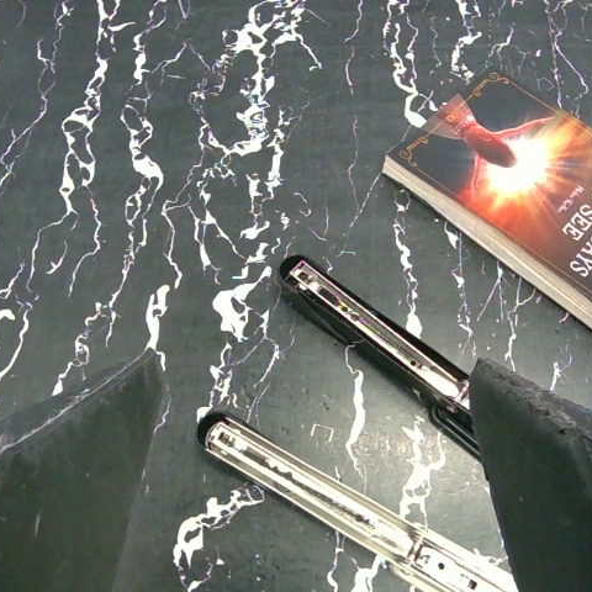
Relative to the jaws, the side-to-side position of the stapler bars is 0.3 cm right.
To reach the paperback book, the hand has to go right.
The lateral offset of the silver magazine channel from the gripper fingertips is 2.1 cm right.
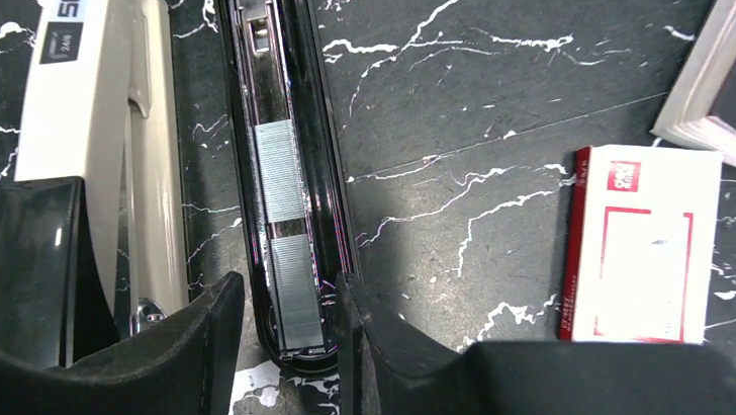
Relative to the jaws, the side-to-side position of the black channel is 0.4 cm left.
To reach the white-and-red box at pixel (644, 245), the hand has to go right.
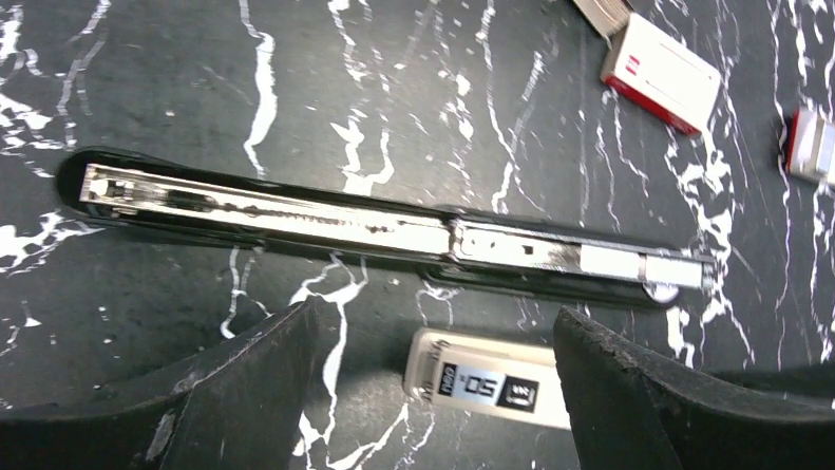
Relative to the jaws, the side-to-side position of the silver magazine at pixel (391, 232) is 1.7 cm left.
To reach the white-and-red staple box at pixel (660, 73), the hand has to go right.
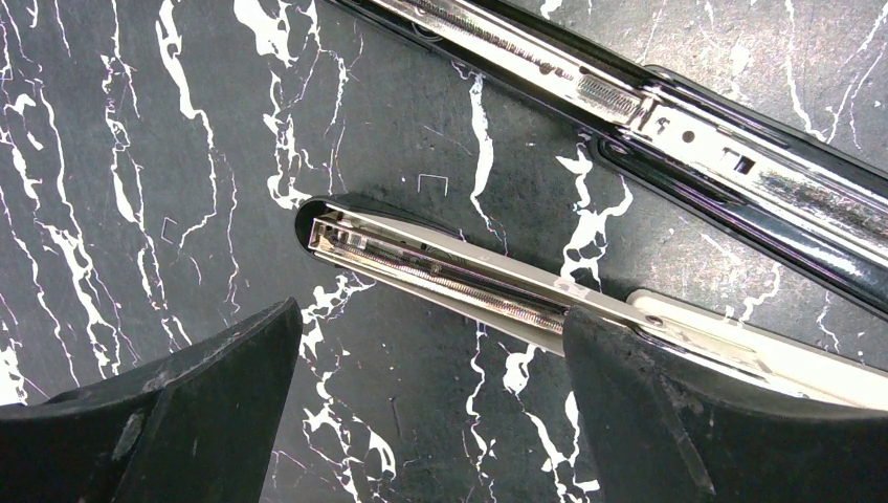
Relative to the jaws, the side-to-side position of the opened black-and-chrome stapler at pixel (696, 139) is 8.3 cm right.
